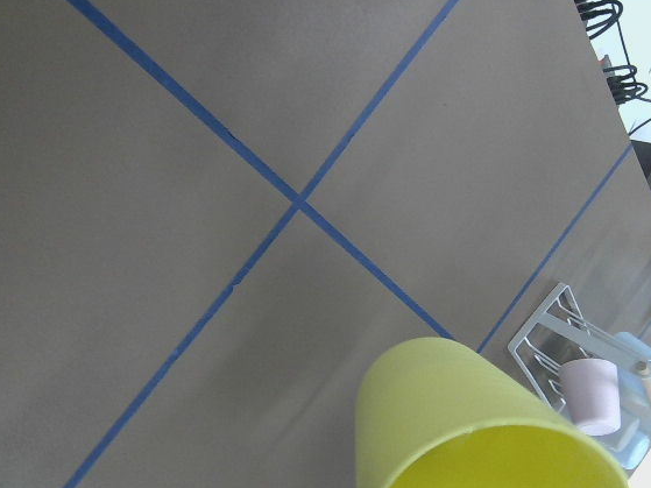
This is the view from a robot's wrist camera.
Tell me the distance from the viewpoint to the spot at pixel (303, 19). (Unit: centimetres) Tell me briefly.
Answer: The camera is 47.1 cm from the spot at pixel (303, 19).
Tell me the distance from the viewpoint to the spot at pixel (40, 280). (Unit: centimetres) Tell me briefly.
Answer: The camera is 42.5 cm from the spot at pixel (40, 280).
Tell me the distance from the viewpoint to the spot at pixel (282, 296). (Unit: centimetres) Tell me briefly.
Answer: The camera is 55.6 cm from the spot at pixel (282, 296).
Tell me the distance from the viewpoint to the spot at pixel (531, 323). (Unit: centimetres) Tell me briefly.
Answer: The camera is 80.7 cm from the spot at pixel (531, 323).
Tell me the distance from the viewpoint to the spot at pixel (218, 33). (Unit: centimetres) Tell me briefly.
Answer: The camera is 43.6 cm from the spot at pixel (218, 33).
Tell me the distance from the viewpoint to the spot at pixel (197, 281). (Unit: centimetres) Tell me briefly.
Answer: The camera is 49.9 cm from the spot at pixel (197, 281).
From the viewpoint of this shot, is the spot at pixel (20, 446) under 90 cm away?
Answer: Yes
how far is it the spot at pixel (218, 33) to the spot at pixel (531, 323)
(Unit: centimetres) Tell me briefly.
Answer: About 61.2 cm.
